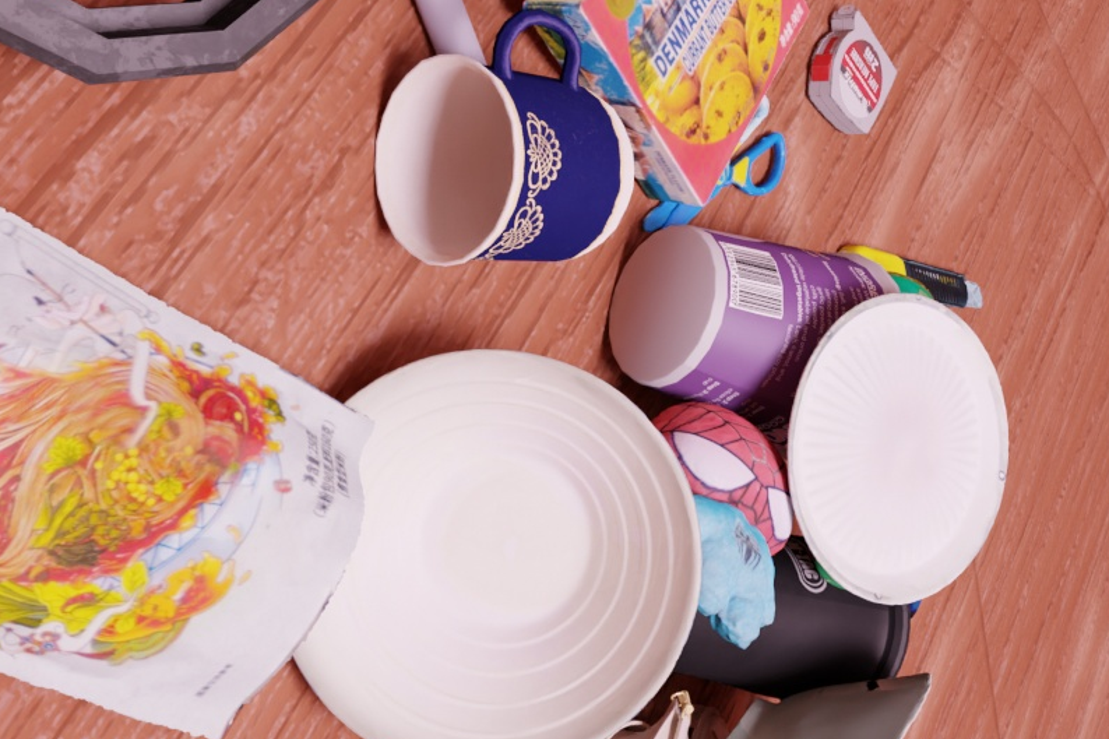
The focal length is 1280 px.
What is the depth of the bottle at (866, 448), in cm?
74.5
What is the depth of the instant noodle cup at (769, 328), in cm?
68.1
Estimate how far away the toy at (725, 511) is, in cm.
60.0
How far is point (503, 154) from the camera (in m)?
0.510
